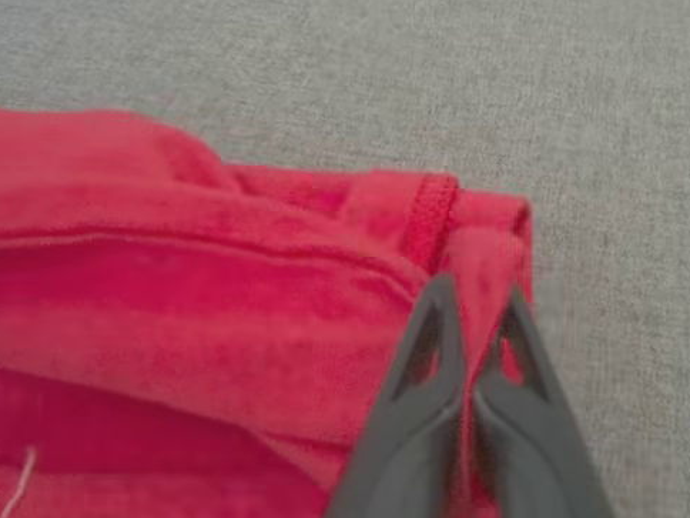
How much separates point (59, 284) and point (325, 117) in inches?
3.13

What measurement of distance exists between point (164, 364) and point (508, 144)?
0.308ft

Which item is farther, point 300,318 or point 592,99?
point 592,99

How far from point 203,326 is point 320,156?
0.219 ft

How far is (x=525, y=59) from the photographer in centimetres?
18.6

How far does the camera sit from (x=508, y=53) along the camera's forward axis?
0.189m

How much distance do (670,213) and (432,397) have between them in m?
0.098

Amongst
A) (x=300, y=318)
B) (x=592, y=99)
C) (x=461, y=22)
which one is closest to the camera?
(x=300, y=318)

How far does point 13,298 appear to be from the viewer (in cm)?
12.8

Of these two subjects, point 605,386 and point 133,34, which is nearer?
point 605,386

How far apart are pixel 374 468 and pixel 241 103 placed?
0.136 m

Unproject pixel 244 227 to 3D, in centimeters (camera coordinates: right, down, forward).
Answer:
(-1.6, -0.5, 11.8)

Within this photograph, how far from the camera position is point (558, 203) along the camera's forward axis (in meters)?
0.156

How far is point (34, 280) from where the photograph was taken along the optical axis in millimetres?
128

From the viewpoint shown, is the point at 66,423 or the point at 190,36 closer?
the point at 66,423

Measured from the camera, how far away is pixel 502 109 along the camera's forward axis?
0.175m

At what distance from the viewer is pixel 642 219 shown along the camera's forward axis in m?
0.150

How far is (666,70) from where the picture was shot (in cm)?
17.7

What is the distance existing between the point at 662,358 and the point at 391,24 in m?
0.123

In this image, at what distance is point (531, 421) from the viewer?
0.074m

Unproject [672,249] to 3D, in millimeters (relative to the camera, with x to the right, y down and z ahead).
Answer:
(71, -2, 144)

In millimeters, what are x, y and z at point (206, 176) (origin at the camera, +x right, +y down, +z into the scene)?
(-27, -16, 145)

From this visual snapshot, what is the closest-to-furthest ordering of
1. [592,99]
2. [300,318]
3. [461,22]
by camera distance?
[300,318] → [592,99] → [461,22]
